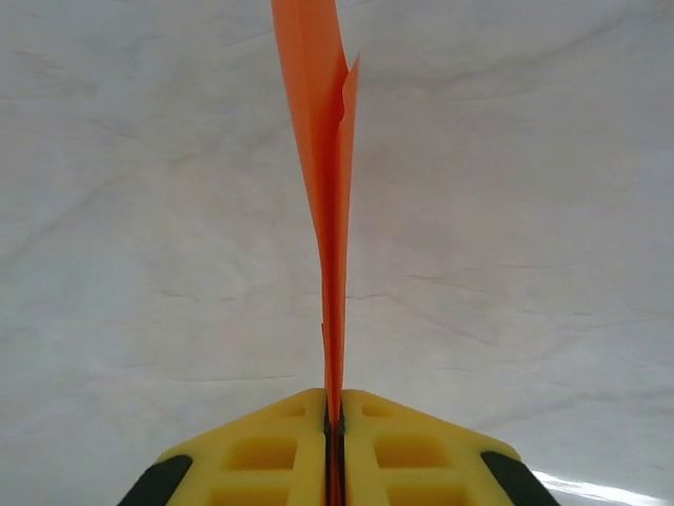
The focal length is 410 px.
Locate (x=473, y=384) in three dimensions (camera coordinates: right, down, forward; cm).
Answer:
(7.7, 7.0, 22.2)

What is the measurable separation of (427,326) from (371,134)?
11.0cm

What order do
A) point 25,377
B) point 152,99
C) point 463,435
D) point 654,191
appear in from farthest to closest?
1. point 25,377
2. point 152,99
3. point 654,191
4. point 463,435

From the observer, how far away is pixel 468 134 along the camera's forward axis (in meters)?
0.220

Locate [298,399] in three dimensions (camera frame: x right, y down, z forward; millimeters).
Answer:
(-7, 29, 83)

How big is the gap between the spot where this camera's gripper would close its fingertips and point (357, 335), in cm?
14.3

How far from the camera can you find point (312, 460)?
0.203ft

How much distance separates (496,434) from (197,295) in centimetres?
18.8

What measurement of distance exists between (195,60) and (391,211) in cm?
15.2

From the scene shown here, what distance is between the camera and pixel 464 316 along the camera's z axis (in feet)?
0.728

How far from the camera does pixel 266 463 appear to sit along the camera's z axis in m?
0.072

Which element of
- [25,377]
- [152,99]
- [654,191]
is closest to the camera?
[654,191]

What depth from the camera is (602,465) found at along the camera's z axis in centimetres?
21.0

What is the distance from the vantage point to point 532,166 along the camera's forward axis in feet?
0.700

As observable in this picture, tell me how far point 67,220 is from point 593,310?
1.048 ft

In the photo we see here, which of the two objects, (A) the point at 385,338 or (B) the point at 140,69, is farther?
(B) the point at 140,69

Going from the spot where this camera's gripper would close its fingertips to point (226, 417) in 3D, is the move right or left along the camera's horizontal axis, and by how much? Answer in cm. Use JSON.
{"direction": "left", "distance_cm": 6.4}

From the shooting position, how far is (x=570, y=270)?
211mm

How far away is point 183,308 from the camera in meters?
0.256

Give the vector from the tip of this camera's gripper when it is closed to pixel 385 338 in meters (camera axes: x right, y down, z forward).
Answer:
(0.030, 0.012, 0.138)

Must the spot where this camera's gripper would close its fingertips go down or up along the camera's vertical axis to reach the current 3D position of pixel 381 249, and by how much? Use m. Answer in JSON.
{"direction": "up", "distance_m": 0.038}

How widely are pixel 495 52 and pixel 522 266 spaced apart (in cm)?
11.3

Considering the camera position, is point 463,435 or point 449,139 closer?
point 463,435

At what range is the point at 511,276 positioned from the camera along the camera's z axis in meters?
0.217

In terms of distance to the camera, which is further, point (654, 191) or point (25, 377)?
point (25, 377)

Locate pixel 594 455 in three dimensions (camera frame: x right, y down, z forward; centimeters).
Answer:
(13.6, 10.4, 21.0)
